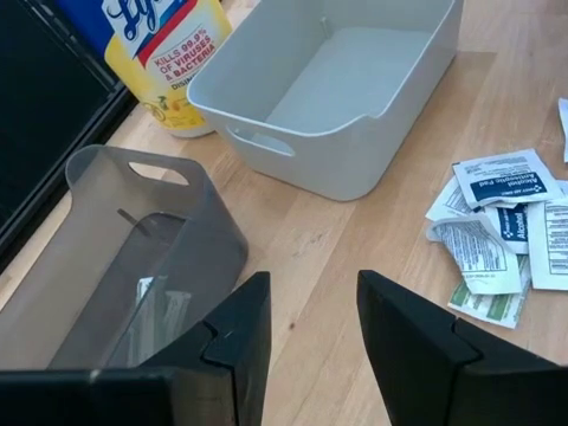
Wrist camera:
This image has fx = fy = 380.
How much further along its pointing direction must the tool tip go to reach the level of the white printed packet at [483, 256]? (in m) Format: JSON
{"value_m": 0.095}
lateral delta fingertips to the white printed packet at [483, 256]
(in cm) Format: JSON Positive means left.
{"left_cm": -10.5}
